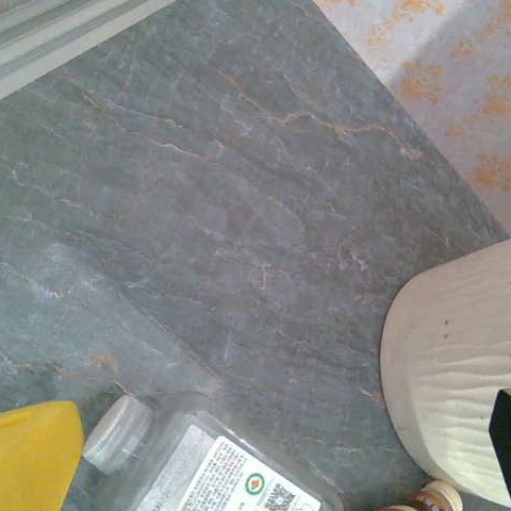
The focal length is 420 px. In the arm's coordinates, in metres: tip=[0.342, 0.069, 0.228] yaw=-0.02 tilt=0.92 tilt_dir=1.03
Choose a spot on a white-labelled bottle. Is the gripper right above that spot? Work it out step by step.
White-labelled bottle: at (198, 467)
Where the gripper would land: (120, 399)
Error right in the image ≈ 0.044 m
Error up in the image ≈ -0.038 m
Image right, in the arm's axes = (cos(yaw), sin(yaw)) = (cos(-0.02), sin(-0.02)) = (1.000, -0.020)
Image up, in the arm's axes = (-sin(yaw), cos(yaw)) = (0.020, 1.000)
Move = error right * image right + error up * image up = 0.044 * (1.000, -0.020) + (-0.038) * (0.020, 1.000) = (0.043, -0.039) m
Goal = tip + move = (0.342, 0.069) + (0.043, -0.039) = (0.385, 0.030) m
Distance to move = sqrt(0.043^2 + (-0.039)^2) = 0.058 m
Lined up (within 0.02 m)? 0.058 >= 0.02, so no
